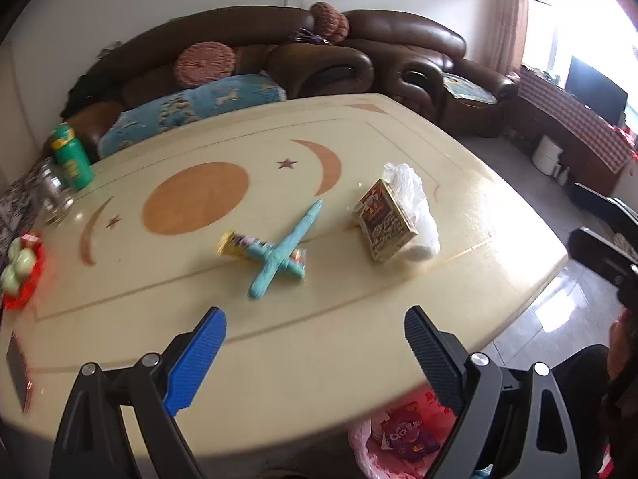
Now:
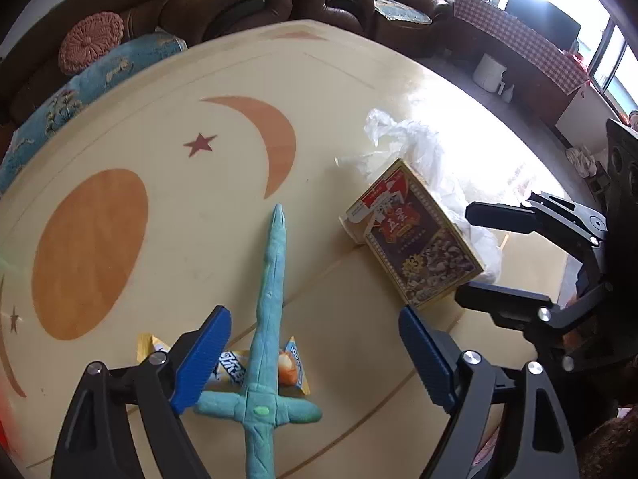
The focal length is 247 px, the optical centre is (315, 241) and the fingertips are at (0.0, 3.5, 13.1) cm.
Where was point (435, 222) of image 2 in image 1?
[389, 207]
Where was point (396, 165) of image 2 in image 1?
[378, 182]
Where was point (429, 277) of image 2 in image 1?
[383, 236]
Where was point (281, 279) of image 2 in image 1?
[309, 222]
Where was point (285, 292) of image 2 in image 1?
[309, 230]
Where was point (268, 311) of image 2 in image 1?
[298, 229]
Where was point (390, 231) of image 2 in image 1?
[370, 214]
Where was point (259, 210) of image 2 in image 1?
[310, 199]
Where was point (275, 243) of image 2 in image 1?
[312, 210]
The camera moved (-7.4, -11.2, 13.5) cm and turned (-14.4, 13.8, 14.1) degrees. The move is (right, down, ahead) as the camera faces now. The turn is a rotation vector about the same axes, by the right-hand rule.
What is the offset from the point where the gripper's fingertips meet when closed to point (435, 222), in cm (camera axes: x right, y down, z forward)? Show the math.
In image 1: (389, 207)
Lens distortion: small
With the camera's turn undone = (389, 207) rotated by (14.4, -13.8, -14.1) degrees = (312, 132)
Shift in x = 312 - 435 = -123 px
Pixels from centre = 312 - 315 = -3 px
Depth = (focal length · move right - pixels from centre · move ahead) / shift = (247 · (-7.4) - (-3) · 13.5) / (-123) = (-1827.8 - (-40.5)) / (-123) = -1787.3 / (-123) = 14.5 cm
Right of the camera ≈ 7.7 cm
Down from the camera ≈ -1.3 cm
From the fingertips = (right, down, depth) - fingertips = (7.7, -1.3, 14.5) - (0.0, 3.5, 13.1) = (7.7, -4.8, 1.4) cm
Between the fingers? no
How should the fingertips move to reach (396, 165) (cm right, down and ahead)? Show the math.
In image 1: (378, 182)
Lens distortion: small
With the camera's turn undone = (378, 182) rotated by (14.4, -13.8, -14.1) degrees = (295, 106)
Shift in x = 295 - 396 = -101 px
Pixels from centre = 295 - 315 = -20 px
Depth = (focal length · move right - pixels from centre · move ahead) / shift = (247 · (-7.4) - (-20) · 13.5) / (-101) = (-1827.8 - (-270)) / (-101) = -1557.8 / (-101) = 15.4 cm
Right of the camera ≈ 5.5 cm
Down from the camera ≈ -5.1 cm
From the fingertips = (right, down, depth) - fingertips = (5.5, -5.1, 15.4) - (0.0, 3.5, 13.1) = (5.5, -8.6, 2.3) cm
Between the fingers? no
